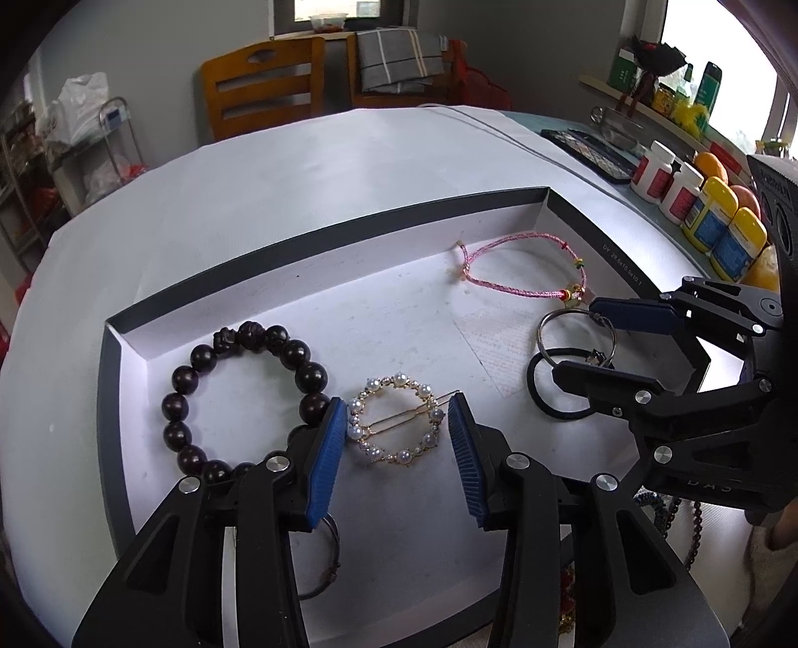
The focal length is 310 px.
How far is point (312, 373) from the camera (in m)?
0.128
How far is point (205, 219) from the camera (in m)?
0.215
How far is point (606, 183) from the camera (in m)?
0.317
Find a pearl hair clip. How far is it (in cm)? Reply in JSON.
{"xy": [358, 432], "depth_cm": 12.3}
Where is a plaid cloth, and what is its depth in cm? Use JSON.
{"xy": [411, 66], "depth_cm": 74.9}
